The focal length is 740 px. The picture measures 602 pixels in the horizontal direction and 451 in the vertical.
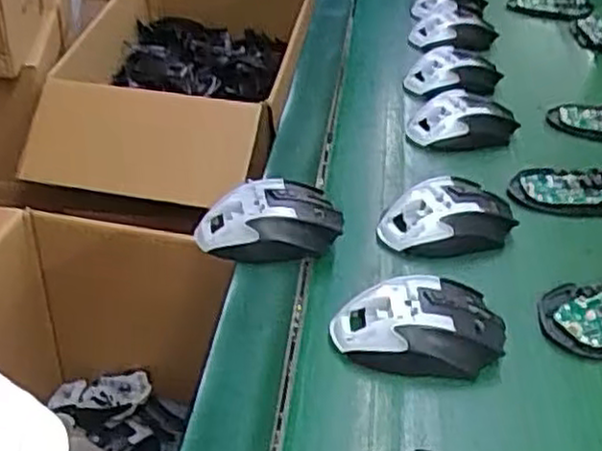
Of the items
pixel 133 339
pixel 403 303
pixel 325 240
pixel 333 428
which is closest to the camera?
pixel 333 428

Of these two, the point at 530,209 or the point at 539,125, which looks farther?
the point at 539,125

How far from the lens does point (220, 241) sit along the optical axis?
58.1 centimetres

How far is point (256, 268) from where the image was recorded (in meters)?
0.576

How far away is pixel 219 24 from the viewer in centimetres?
167.3

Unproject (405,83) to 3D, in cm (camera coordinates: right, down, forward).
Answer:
(12.3, -16.8, 88.3)

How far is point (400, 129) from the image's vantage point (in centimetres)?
79.4

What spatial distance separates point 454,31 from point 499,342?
1.850 ft

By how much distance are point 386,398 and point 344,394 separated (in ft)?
0.092

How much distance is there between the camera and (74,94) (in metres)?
1.084

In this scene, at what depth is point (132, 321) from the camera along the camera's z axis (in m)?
0.908

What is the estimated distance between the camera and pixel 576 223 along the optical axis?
667 mm

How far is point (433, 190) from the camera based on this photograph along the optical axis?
626 mm

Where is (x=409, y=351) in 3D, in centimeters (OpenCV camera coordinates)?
(7.1, 8.3, 49.5)

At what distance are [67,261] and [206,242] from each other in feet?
1.142

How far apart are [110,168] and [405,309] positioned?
67.1 cm

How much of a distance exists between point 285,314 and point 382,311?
7.0cm

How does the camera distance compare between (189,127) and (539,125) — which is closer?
(539,125)

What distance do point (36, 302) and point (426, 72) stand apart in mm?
550

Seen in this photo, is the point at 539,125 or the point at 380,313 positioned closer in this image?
the point at 380,313

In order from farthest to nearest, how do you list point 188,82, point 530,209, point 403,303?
1. point 188,82
2. point 530,209
3. point 403,303

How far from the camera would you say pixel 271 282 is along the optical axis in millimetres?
564

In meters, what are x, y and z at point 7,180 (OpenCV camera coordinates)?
(-0.476, -0.072, 1.184)
